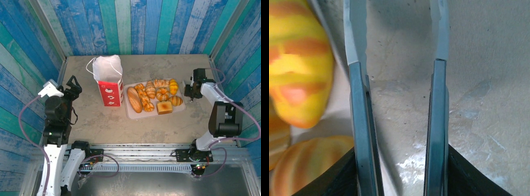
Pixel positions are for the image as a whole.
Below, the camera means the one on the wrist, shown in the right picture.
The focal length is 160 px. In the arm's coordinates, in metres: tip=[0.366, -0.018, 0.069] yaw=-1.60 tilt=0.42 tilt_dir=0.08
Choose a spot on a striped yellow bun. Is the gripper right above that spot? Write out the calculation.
Striped yellow bun: at (298, 61)
Where the gripper would land: (405, 126)
Error right in the image ≈ -0.078 m
Error up in the image ≈ 0.058 m
Image right, in the arm's axes = (cos(yaw), sin(yaw)) = (cos(-1.60), sin(-1.60)) = (-0.029, -1.000)
Image up, in the arm's axes = (-sin(yaw), cos(yaw)) = (1.000, -0.029)
Move = error right * image right + error up * image up = -0.078 * (-0.029, -1.000) + 0.058 * (1.000, -0.029) = (0.060, 0.076) m
Goal = tip + move = (0.366, -0.018) + (0.060, 0.076) = (0.426, 0.058) m
Length of the move = sqrt(0.060^2 + 0.076^2) = 0.097 m
Lined up (within 0.02 m)? 0.097 >= 0.02, so no
